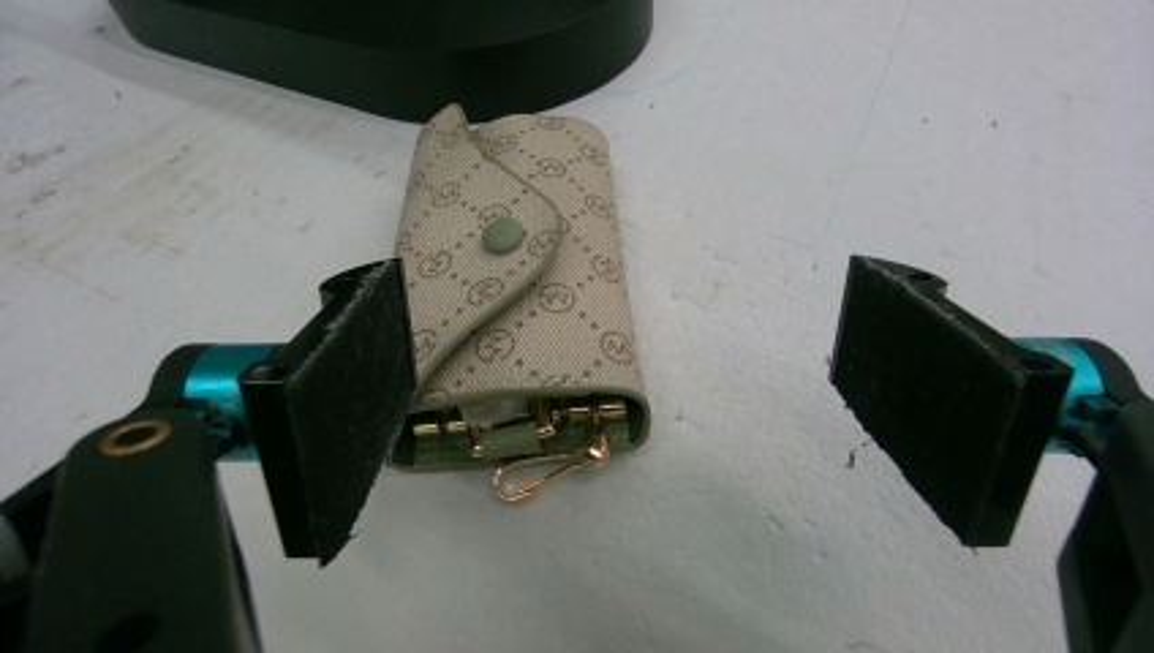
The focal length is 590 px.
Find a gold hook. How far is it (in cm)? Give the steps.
Pixel: (591, 455)
Edge pixels: (494, 488), (607, 450)
Size in pixels = sqrt((607 - 494)**2 + (488 - 450)**2) = 119 px
Real size ~ 2.7 cm
Depth = focal length * real size / size in pixels = 590 * 2.7 / 119 = 13.4 cm
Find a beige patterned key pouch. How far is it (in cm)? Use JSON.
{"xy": [532, 395], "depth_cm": 12.3}
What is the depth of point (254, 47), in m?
0.240
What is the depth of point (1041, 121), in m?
0.205
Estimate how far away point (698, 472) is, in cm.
13.4
